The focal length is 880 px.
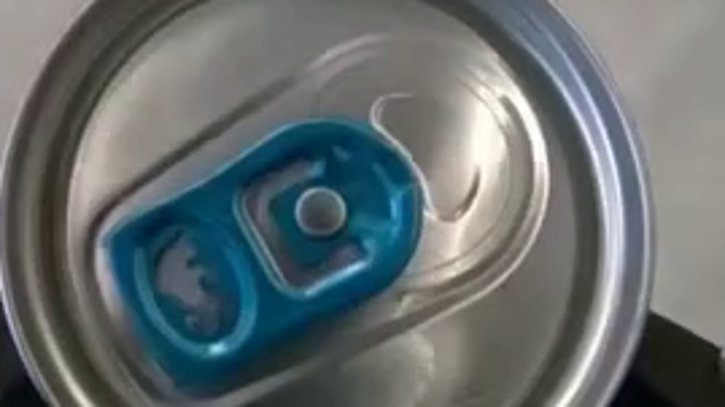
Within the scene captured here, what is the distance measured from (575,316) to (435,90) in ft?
0.076

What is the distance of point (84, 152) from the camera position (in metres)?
0.077

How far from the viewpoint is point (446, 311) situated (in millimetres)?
79

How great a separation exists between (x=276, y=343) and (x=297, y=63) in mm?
25

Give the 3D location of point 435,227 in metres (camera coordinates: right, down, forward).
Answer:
(0.006, 0.002, 0.079)

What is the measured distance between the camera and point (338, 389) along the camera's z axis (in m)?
0.077

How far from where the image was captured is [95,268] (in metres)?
0.075

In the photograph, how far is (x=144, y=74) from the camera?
7.8 centimetres

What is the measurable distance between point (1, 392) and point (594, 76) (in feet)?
0.188

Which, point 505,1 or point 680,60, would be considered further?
point 680,60

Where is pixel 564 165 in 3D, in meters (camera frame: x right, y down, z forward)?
(0.018, -0.004, 0.082)

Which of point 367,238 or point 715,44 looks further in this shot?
point 715,44

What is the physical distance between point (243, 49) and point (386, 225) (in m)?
0.021

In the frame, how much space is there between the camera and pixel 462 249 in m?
0.079

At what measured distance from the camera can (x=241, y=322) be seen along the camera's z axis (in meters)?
0.074

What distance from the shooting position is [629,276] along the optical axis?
0.079 m

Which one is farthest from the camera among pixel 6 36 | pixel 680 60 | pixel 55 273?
pixel 680 60
